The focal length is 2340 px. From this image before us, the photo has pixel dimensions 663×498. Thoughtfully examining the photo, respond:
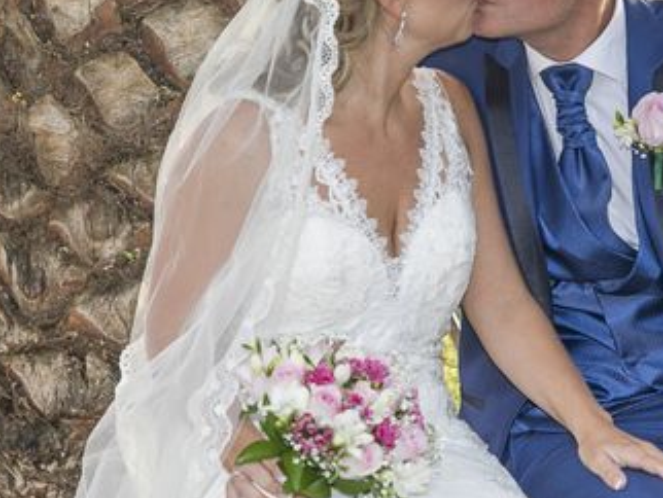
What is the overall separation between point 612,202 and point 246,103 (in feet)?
2.60

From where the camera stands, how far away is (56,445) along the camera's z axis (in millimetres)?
4837

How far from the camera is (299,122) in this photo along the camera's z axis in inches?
161

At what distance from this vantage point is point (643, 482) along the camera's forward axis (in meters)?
4.04

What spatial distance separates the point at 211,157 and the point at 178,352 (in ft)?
1.12

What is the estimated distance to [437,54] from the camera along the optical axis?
4.62 meters

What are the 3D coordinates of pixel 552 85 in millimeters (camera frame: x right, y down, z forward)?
(421, -311, 4452)

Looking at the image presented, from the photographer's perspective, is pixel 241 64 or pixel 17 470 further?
pixel 17 470

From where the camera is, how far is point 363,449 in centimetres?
366

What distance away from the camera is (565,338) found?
4.48m

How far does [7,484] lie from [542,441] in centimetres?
125

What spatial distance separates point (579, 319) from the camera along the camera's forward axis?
4.47m

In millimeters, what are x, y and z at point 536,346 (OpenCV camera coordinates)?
(379, 181, 4327)

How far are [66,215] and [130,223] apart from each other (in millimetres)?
135

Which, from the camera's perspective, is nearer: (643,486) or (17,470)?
(643,486)

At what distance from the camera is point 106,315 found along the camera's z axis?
4691 mm

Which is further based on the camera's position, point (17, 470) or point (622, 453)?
point (17, 470)

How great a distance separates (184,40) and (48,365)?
2.44 feet

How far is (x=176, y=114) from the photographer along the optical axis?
15.0 feet

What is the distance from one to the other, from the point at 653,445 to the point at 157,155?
1.12m

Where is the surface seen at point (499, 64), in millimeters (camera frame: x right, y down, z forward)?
(324, -356, 4523)
